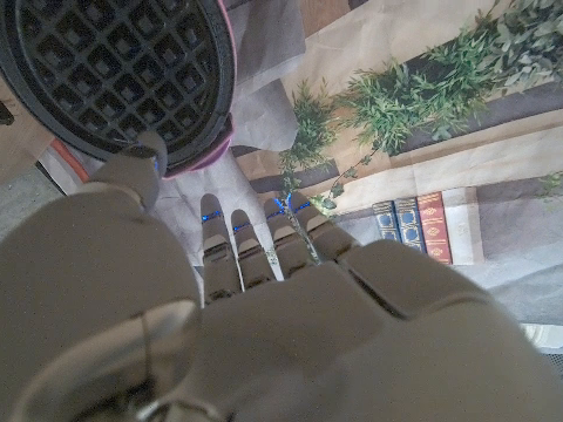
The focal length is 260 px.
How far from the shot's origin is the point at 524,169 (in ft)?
1.224

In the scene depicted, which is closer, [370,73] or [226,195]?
[370,73]

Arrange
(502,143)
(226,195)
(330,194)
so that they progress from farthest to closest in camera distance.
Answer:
(226,195) > (330,194) > (502,143)

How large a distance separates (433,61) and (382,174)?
0.476ft

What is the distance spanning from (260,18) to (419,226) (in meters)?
0.380

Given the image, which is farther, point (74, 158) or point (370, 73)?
point (74, 158)

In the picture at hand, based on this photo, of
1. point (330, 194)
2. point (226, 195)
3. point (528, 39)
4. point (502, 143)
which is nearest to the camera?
point (528, 39)

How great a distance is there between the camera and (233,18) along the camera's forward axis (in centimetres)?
37.9

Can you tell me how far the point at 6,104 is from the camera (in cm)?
30.2

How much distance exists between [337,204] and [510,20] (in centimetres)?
27.8

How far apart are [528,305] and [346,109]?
43.7 cm

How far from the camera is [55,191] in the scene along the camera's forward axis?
71.6 cm

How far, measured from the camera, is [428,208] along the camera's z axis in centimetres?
43.8

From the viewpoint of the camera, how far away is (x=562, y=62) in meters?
0.313

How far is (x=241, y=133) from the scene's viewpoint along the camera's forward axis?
47.8cm

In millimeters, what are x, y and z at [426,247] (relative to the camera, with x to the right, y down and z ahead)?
(246, 59, 481)

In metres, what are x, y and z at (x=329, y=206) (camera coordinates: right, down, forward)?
(0.081, -0.006, 0.476)

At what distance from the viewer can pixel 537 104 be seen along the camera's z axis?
33.7 centimetres

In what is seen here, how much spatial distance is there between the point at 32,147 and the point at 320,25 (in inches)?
25.31

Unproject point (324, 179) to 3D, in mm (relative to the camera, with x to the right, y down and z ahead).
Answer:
(68, -47, 447)

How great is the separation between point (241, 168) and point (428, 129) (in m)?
0.315

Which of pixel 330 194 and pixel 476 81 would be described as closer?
pixel 476 81

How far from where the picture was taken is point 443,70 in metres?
0.338
